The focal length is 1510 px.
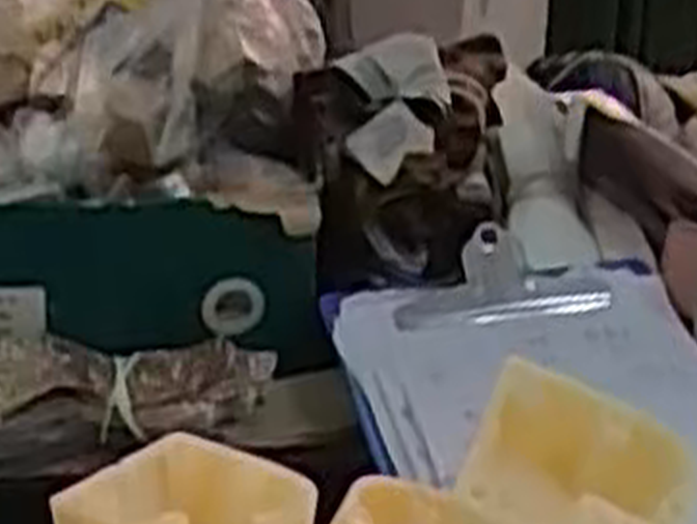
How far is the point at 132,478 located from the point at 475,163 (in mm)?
304

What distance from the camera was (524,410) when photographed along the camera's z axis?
38.1cm

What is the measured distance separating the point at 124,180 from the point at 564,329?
7.72 inches

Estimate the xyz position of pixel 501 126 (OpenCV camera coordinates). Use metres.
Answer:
(0.074, -0.065, 0.724)

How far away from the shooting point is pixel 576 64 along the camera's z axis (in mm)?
842

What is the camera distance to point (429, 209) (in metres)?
0.661

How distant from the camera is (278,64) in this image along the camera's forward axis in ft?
2.308

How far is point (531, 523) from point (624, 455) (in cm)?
4.0

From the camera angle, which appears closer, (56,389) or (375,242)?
(56,389)

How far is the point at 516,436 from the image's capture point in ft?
1.248

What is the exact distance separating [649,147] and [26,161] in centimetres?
27.7

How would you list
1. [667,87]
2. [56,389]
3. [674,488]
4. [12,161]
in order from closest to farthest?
1. [674,488]
2. [56,389]
3. [12,161]
4. [667,87]

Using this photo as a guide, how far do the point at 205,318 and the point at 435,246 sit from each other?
107 mm

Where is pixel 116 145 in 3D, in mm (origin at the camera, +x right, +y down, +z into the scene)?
(-96, -48, 637)

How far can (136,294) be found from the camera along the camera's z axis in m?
0.619

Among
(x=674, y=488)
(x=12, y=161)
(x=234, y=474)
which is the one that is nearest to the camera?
(x=674, y=488)

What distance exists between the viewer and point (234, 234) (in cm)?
61.5

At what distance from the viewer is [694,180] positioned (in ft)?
2.313

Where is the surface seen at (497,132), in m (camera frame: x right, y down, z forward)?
(0.072, -0.063, 0.725)

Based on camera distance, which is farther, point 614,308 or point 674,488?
point 614,308

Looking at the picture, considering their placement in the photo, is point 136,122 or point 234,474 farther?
point 136,122

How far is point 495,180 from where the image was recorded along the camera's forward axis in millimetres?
690

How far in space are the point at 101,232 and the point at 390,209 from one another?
129 mm
